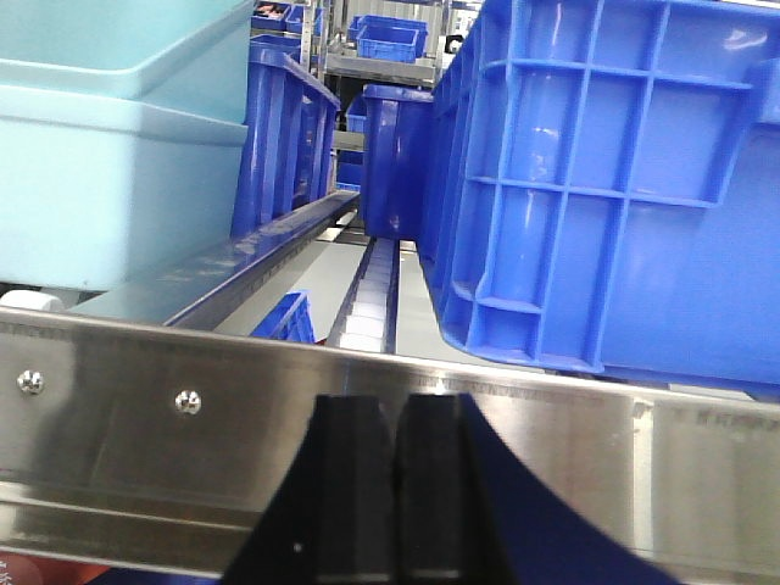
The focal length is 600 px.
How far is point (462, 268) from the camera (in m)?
0.312
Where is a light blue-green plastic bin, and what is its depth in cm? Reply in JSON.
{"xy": [168, 54], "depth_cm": 34.1}
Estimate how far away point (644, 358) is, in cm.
28.9
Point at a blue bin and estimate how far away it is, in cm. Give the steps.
Position in the image: (399, 110)
Edges: (396, 238), (398, 88)
Span in the image = √((398 − 396)² + (238 − 88)²) = 150 px
True span ≈ 17.1 cm
Depth = focal length × true span ÷ span in the image = 600 × 17.1 ÷ 150 = 68.4 cm
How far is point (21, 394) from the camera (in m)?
0.217
